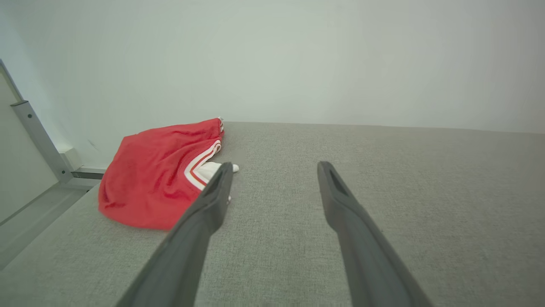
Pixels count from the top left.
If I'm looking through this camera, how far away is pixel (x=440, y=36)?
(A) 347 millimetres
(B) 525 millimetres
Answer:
(B)
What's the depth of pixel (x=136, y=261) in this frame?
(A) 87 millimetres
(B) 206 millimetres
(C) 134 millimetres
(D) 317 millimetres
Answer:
(B)
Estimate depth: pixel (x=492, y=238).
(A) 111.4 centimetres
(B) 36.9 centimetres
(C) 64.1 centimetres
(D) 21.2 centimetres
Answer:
(D)
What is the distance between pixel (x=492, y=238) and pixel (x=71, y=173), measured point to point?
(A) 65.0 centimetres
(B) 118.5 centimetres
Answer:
(B)
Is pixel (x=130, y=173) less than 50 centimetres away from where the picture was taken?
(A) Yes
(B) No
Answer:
(A)
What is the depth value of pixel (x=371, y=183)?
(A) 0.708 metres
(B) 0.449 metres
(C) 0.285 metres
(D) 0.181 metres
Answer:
(C)
